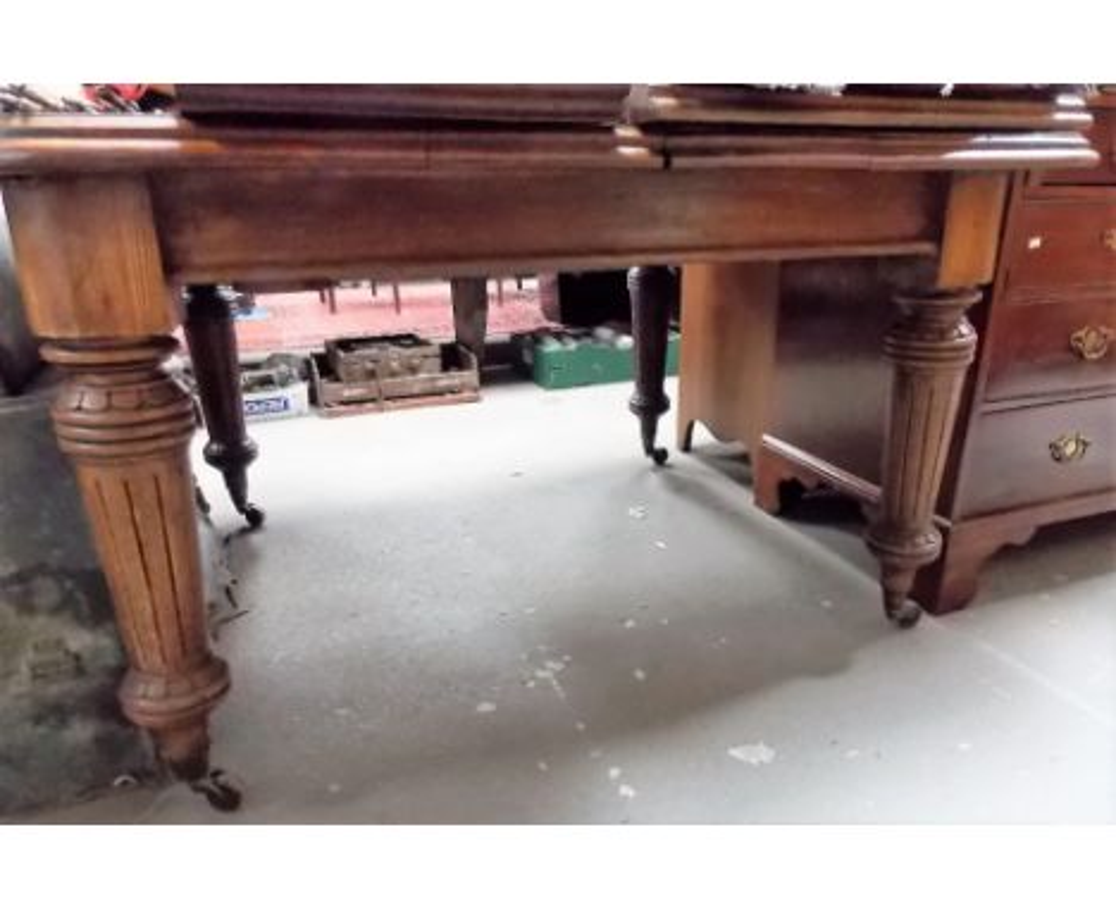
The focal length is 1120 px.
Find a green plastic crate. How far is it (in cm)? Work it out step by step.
Pixel: (580, 358)
Edges: (521, 356), (676, 361)
Span in pixels = sqrt((676 - 521)^2 + (361 - 356)^2) = 155 px
True span ≈ 47.0 cm
Depth = focal length * true span / span in pixels = 1120 * 47.0 / 155 = 339.6 cm
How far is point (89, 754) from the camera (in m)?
1.501
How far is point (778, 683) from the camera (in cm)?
173.2
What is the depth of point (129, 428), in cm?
124.4
